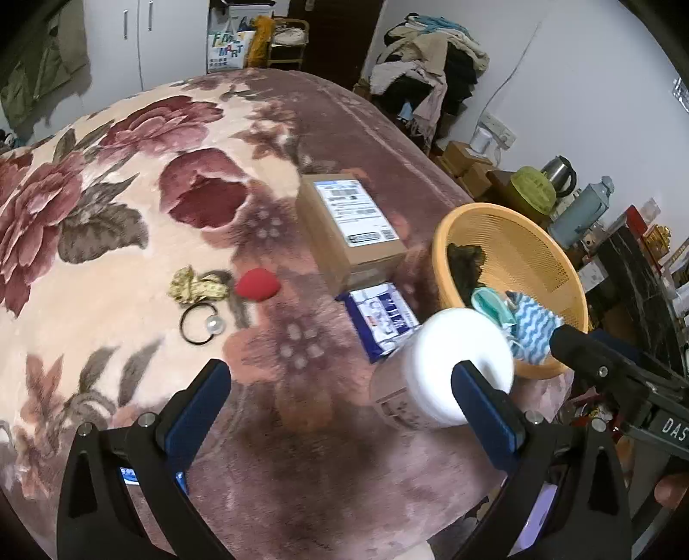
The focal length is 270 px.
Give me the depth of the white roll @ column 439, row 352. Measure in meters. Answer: 0.188 m.
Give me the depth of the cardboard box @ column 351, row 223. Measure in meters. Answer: 0.331 m.
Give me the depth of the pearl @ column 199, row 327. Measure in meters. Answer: 0.291 m.
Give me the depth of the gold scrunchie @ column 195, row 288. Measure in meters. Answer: 0.291 m.
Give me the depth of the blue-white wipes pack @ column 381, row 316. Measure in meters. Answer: 0.331 m.
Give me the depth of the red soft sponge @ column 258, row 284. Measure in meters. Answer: 0.303 m.
